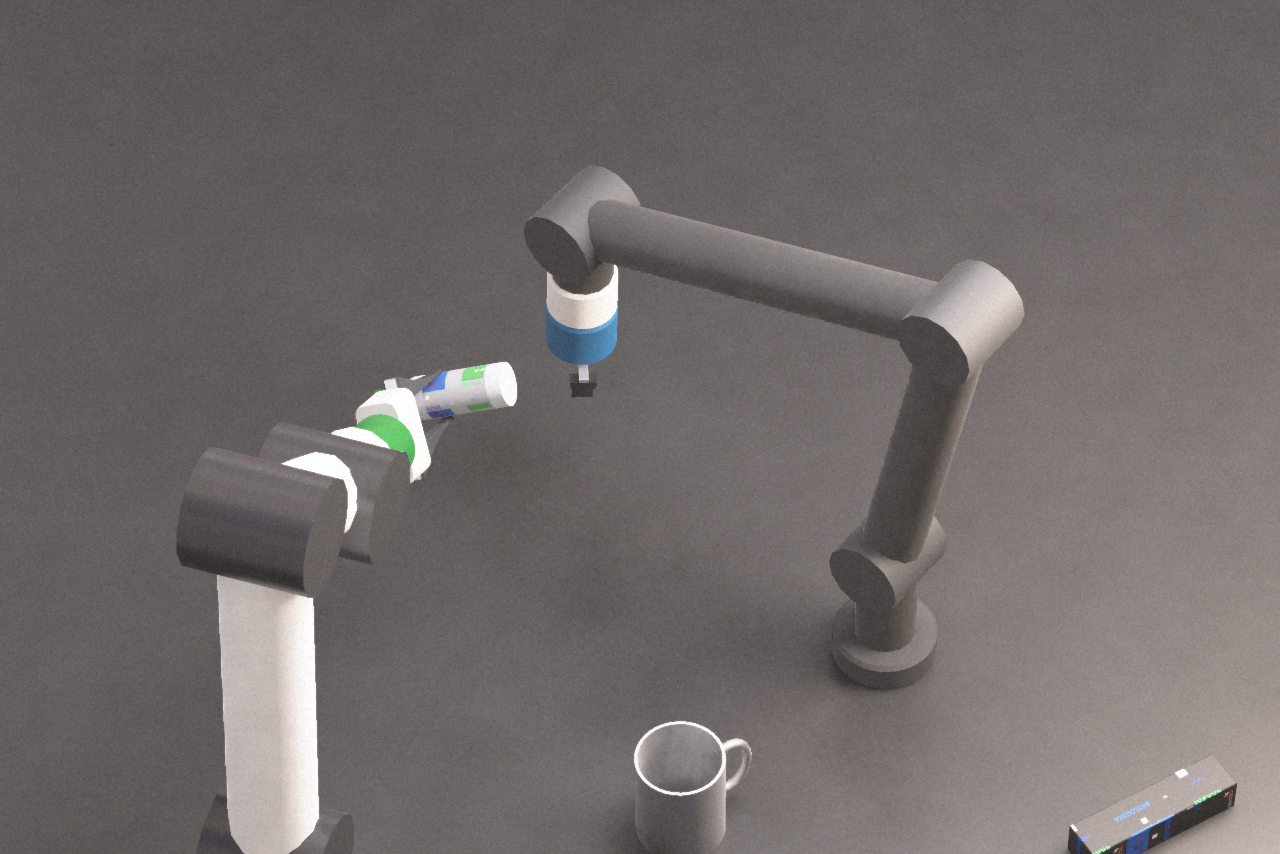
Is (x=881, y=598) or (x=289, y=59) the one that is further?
(x=289, y=59)

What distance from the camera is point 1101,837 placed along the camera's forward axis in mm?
4454

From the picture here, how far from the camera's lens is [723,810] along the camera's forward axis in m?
4.474

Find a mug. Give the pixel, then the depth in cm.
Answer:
[683,788], 454.0 cm

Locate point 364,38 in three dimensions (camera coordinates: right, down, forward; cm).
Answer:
(-31.4, -44.3, 523.8)

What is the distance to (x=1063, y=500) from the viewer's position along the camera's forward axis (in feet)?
15.684

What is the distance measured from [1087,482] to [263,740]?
1.071 m

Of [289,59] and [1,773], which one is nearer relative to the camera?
[1,773]

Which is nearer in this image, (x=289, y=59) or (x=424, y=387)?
(x=424, y=387)

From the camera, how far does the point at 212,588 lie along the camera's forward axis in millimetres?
4719

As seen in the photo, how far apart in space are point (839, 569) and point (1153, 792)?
0.376 m

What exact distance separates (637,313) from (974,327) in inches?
33.20

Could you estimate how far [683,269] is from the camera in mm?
4401

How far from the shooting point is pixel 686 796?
4.407 meters

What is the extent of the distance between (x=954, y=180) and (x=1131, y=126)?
0.711 feet

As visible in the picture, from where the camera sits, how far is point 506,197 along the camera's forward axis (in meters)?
5.073

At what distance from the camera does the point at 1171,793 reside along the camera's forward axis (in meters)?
4.487

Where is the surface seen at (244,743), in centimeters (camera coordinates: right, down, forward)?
(-35.6, 28.5, 413.7)
